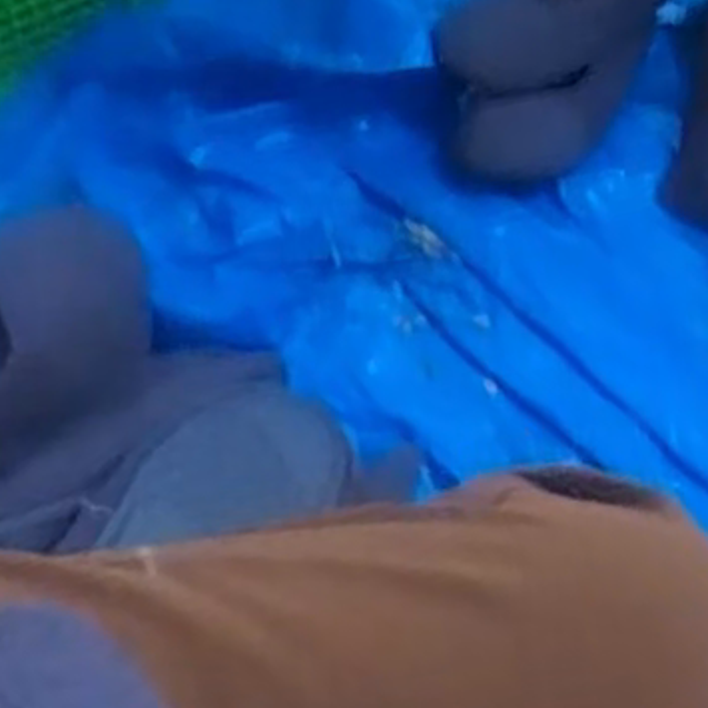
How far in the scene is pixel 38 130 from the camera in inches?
40.51

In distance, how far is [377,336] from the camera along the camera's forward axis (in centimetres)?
98.6

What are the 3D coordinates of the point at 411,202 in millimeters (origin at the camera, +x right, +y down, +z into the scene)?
(46, -119, 1036)

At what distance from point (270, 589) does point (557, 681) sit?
3.13 inches

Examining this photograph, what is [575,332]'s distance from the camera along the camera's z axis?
0.961 metres

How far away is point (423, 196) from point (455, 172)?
3.4 cm

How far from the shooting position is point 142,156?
1.027 metres

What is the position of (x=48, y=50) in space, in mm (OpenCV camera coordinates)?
(-248, -248, 1083)

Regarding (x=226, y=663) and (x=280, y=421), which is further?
(x=280, y=421)

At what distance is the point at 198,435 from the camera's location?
676 mm

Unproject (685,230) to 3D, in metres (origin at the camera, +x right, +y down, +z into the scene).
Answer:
(0.262, -0.098, 1.037)

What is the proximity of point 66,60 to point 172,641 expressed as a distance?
80.9 centimetres

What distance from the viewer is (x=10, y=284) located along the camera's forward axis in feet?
2.228

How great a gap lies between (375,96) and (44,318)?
1.529ft

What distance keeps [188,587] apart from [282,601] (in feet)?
0.086

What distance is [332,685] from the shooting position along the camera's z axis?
344 mm

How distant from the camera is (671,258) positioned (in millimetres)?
1001

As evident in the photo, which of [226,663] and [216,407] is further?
[216,407]

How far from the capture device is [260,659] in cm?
34.6

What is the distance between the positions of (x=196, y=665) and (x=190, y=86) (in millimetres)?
780
